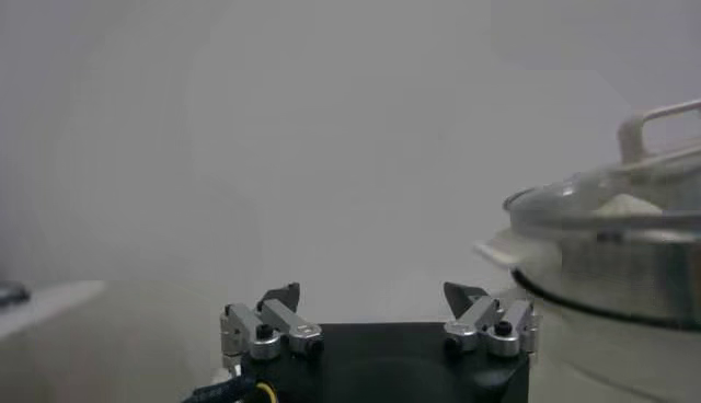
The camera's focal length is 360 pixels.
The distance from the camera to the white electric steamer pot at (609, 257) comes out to 241 millimeters.
